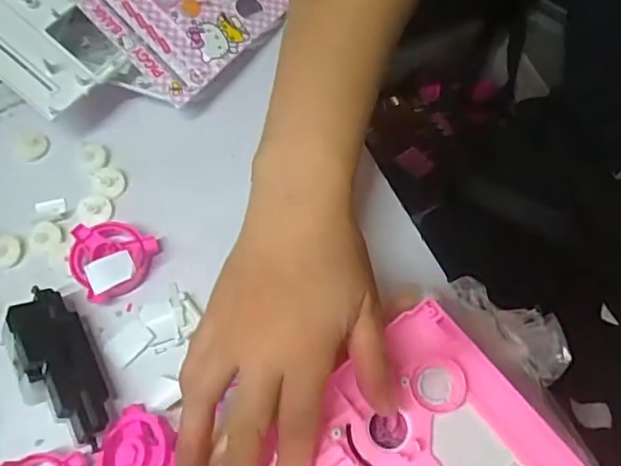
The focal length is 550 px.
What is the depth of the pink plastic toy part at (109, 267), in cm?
37.1
